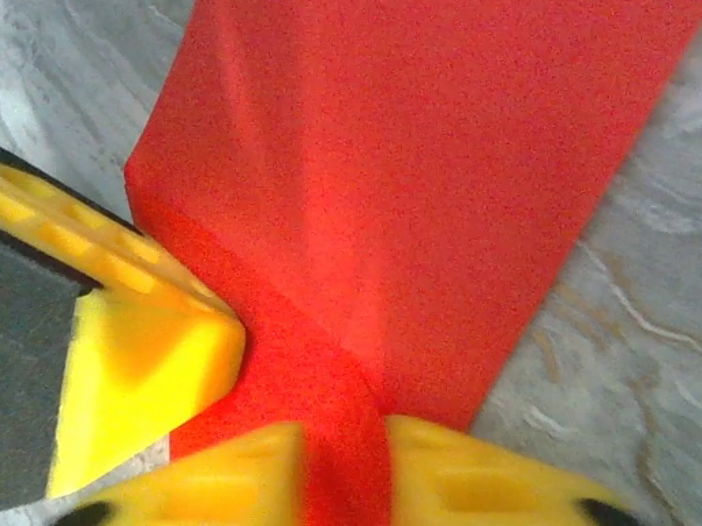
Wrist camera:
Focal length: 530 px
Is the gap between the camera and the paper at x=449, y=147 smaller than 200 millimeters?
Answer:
yes
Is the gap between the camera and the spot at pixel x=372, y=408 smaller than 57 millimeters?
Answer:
no
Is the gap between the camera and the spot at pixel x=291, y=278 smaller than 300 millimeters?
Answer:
yes
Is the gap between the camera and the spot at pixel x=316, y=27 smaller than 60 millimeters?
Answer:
no
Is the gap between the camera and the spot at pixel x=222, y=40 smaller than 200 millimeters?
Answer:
yes
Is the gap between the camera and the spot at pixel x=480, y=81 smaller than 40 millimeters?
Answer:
no
